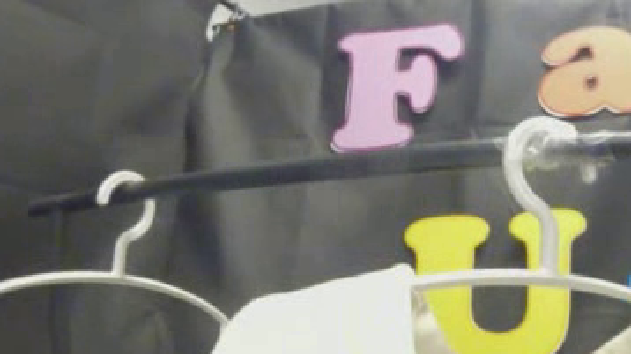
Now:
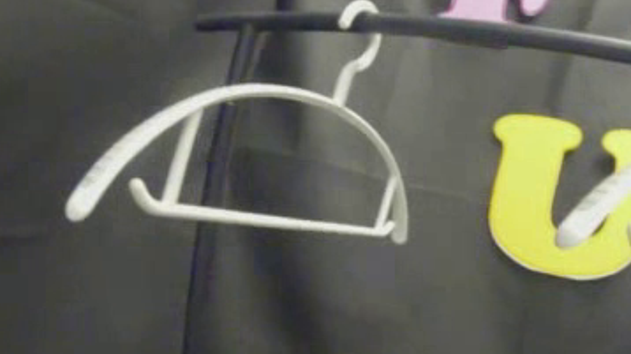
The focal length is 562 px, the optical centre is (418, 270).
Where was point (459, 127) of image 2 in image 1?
[372, 242]
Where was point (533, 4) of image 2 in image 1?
[421, 99]
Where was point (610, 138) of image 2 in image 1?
[517, 223]
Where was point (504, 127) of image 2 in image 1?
[414, 234]
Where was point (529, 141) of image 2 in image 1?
[439, 244]
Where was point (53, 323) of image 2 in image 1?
out of view
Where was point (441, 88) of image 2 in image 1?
[349, 205]
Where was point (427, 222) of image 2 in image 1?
hidden
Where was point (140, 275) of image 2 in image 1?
out of view
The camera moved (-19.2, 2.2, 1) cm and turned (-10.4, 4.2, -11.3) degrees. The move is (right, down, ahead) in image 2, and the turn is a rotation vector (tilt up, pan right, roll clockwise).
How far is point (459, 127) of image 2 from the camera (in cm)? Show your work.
In image 1: (372, 242)
Lens distortion: too large to triangulate
Depth ≈ 94.0 cm
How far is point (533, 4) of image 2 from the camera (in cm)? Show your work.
In image 1: (421, 99)
Lens distortion: too large to triangulate
Depth ≈ 94.8 cm
